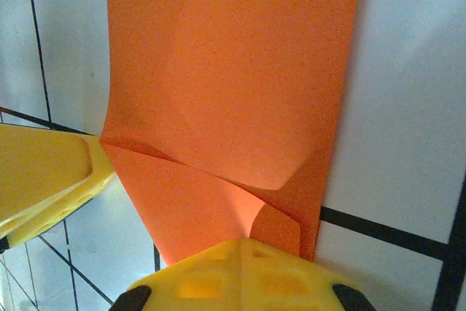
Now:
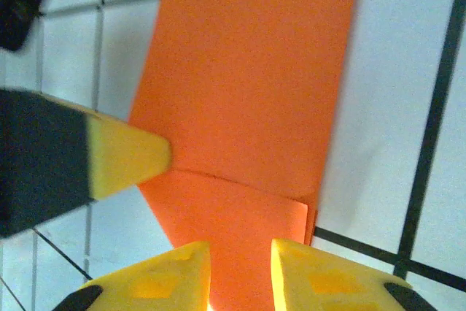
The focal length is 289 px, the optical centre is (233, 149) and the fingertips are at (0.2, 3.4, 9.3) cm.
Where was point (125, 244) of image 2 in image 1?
[99, 233]
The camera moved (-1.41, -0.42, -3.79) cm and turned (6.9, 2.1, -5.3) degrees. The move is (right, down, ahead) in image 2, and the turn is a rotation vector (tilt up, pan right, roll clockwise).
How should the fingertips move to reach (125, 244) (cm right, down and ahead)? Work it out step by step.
Match in image 1: (99, 233)
Lens distortion: small
With the camera's turn undone = (99, 233) rotated by (-6.9, -2.1, 5.3) degrees = (71, 260)
Disparity in x = 71 - 125 = -54 px
Pixels from centre = 71 - 233 = -162 px
Depth = (focal length × move right - pixels from centre × move ahead) / disparity = (289 × (-1.41) - (-162) × (-3.79)) / (-54) = (-407.49 - 613.98) / (-54) = -1021.47 / (-54) = 18.9 cm
Right of the camera = (x - centre x) × depth / focal length = (125 - 233) × 18.9 / 289 = -7.1 cm
Down from the camera = (y - centre y) × depth / focal length = (244 - 149) × 18.9 / 289 = 6.2 cm
From the fingertips = (right, down, depth) - fingertips = (-7.1, 6.2, 18.9) - (0.2, 3.4, 9.3) = (-7.3, 2.8, 9.6) cm
Is that point where the fingertips would close? no
